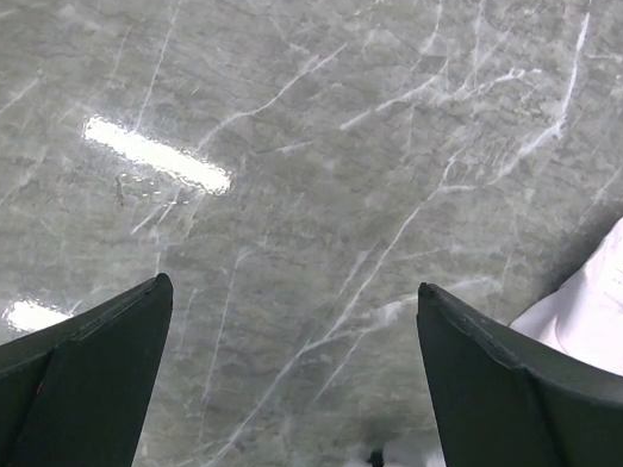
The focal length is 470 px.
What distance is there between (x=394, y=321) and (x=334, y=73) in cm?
17.5

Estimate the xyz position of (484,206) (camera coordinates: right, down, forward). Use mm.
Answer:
(127, -20, 343)

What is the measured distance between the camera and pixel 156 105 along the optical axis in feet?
0.93

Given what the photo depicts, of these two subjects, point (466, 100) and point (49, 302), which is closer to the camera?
point (49, 302)

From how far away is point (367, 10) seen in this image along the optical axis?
31.7 centimetres

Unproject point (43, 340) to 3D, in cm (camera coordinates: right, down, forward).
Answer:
(-5.4, 2.1, 9.3)

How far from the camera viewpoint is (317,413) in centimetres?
31.5

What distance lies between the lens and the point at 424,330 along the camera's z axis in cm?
14.2

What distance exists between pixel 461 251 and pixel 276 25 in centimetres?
20.2

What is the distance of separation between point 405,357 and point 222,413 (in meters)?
0.13

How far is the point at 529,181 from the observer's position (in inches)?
13.89

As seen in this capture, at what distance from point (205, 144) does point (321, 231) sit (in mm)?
93

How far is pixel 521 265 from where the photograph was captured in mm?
353

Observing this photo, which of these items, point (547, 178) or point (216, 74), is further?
point (547, 178)

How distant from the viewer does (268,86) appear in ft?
0.99

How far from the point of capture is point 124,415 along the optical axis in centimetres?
11.4

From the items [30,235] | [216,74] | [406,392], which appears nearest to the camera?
[30,235]

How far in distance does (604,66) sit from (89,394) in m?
0.42

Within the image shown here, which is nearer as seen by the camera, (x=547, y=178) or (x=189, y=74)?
(x=189, y=74)

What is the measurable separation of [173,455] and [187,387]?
4.4cm

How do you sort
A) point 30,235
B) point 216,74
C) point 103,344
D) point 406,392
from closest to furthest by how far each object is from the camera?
point 103,344 → point 30,235 → point 216,74 → point 406,392

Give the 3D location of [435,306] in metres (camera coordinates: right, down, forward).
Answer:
(0.034, 0.020, 0.129)

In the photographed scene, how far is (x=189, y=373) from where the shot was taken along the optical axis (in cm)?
29.3
